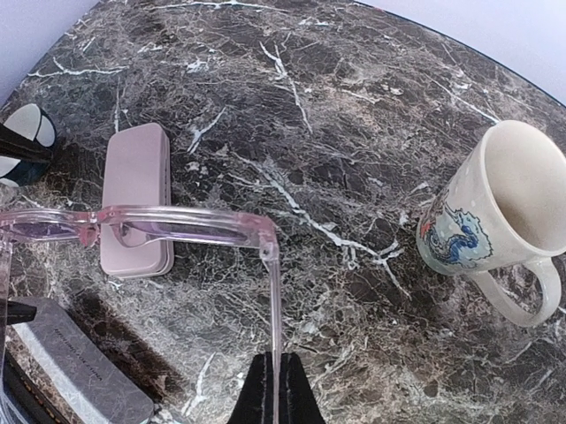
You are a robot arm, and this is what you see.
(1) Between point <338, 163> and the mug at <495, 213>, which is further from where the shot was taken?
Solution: point <338, 163>
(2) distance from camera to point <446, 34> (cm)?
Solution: about 37.5 cm
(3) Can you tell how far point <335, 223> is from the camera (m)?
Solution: about 0.284 m
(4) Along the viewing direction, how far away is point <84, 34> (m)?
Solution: about 0.445 m
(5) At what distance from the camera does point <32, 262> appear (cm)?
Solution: about 29.4 cm
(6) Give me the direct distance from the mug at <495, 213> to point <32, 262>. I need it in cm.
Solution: about 46.0 cm
